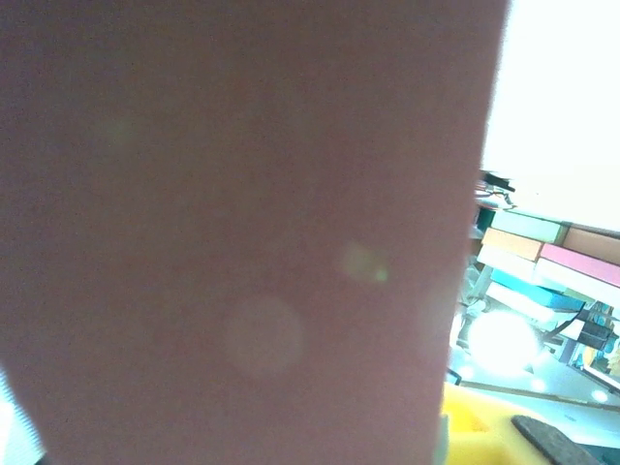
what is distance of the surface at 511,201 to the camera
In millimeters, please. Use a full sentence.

The distance from the camera to the surface at 511,201 is 529 mm.

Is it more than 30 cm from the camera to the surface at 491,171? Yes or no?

Yes

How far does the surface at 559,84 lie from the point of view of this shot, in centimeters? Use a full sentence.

The surface at 559,84 appears at a camera distance of 16.1 cm.

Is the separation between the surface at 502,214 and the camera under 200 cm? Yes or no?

Yes

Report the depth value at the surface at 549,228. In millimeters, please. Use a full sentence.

The estimated depth of the surface at 549,228 from the camera is 711 mm.

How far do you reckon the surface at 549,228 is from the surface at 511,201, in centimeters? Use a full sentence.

A string stretched from the surface at 549,228 to the surface at 511,201 would measure 25.2 cm.

